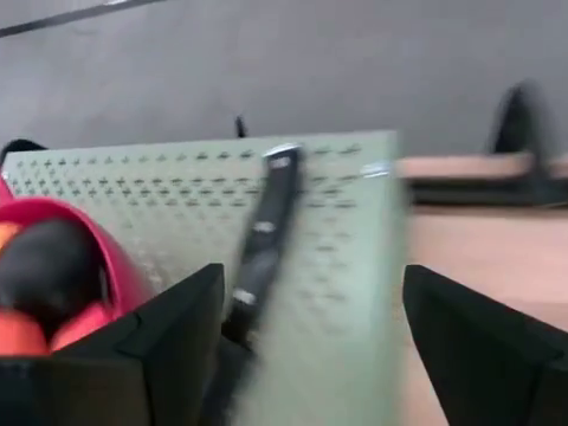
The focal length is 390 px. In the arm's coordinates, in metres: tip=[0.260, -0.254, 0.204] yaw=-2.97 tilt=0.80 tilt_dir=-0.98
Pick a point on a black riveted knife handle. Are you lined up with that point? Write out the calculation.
Black riveted knife handle: pixel (269, 230)
Going straight down, the gripper lands at: (368, 311)
Gap right in the picture ≈ -0.045 m
Gap up in the picture ≈ 0.042 m
Picture right, in the arm's axes = (cos(yaw), sin(yaw)) = (cos(-2.97), sin(-2.97)) = (-0.985, -0.171)
Picture up, in the arm's axes = (-sin(yaw), cos(yaw)) = (0.171, -0.985)
Move = gap right × picture right + gap up × picture up = -0.045 × (-0.985, -0.171) + 0.042 × (0.171, -0.985) = (0.052, -0.034) m
Goal = tip + move = (0.260, -0.254) + (0.052, -0.034) = (0.312, -0.288) m
Length of the move = √(0.052² + (-0.034)²) = 0.062 m
Lined up (within 0.02 m)? 0.062 ≥ 0.02, so no
